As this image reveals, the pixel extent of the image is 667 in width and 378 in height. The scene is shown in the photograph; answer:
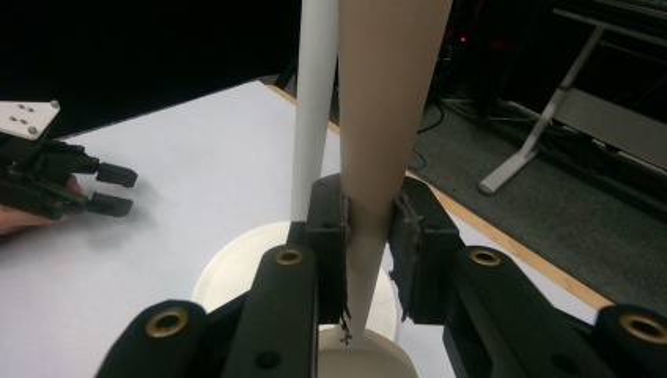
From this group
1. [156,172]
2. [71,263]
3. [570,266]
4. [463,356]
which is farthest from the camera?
[570,266]

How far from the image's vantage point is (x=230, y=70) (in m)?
1.65

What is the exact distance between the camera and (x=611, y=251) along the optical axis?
1.26 m

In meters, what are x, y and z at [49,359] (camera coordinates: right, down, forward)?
(-0.249, 0.150, 0.299)

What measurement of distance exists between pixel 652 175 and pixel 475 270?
216.7 cm

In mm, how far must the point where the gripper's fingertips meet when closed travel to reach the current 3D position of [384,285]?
287

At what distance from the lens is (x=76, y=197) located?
0.35 metres

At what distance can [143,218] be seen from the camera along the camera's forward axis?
419 millimetres

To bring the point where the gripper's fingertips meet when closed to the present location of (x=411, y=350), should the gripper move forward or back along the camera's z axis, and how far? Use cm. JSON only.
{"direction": "forward", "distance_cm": 22.4}

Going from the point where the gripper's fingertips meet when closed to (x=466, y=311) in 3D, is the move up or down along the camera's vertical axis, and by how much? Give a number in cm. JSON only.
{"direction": "down", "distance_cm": 1.8}

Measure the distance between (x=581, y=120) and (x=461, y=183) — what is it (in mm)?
531

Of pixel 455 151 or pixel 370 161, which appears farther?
pixel 455 151

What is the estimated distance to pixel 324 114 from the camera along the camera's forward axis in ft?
0.66

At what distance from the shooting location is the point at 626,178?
62.80 inches

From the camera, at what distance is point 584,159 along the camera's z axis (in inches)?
64.29

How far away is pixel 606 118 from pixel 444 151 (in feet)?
2.03

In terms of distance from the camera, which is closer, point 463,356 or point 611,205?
point 463,356

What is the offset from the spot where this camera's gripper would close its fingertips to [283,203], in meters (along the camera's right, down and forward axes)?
(-0.075, 0.014, 0.348)

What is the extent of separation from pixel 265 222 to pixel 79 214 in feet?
0.73

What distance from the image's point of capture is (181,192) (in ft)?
1.49

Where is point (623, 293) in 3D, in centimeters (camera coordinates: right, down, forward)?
(97.0, 35.1, 113.3)

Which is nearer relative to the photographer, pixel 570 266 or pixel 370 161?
pixel 370 161

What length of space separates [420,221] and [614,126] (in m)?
1.66

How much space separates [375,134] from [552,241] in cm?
145.8

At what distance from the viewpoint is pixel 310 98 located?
0.19 metres

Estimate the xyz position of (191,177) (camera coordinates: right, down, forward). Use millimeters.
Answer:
(-198, -16, 477)

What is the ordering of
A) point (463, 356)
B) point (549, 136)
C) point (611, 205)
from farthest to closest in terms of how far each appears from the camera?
point (549, 136) > point (611, 205) > point (463, 356)
